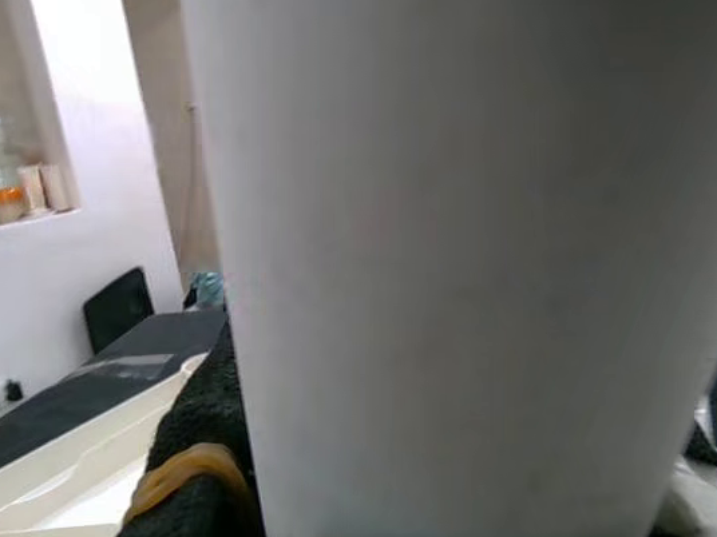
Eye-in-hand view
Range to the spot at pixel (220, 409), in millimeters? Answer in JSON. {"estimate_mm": 68}
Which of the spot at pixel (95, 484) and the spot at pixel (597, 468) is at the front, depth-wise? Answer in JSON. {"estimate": "spot at pixel (597, 468)"}
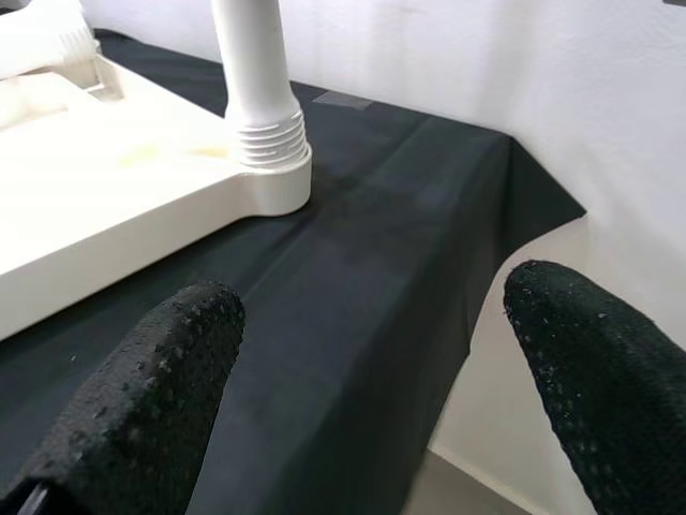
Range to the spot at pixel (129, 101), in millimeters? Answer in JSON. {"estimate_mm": 443}
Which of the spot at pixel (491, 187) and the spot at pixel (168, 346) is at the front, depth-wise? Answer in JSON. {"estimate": "spot at pixel (168, 346)"}
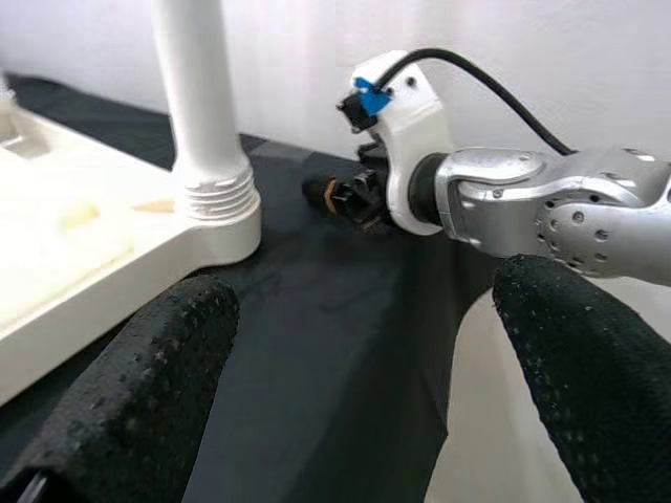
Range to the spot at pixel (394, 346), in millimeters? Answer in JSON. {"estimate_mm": 294}
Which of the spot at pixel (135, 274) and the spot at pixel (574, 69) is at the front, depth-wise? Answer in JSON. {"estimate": "spot at pixel (135, 274)"}
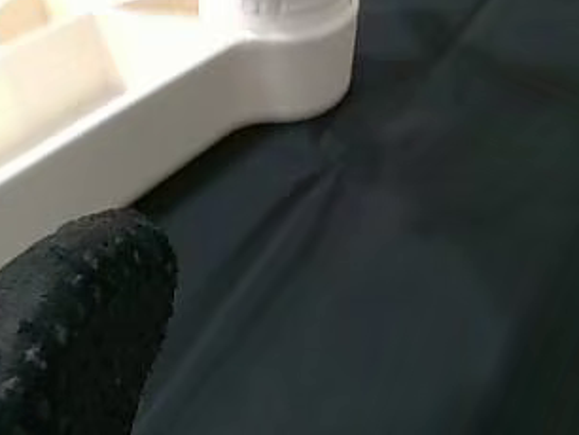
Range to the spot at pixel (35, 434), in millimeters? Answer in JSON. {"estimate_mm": 67}
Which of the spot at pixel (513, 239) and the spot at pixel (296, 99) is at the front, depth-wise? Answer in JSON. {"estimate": "spot at pixel (513, 239)"}
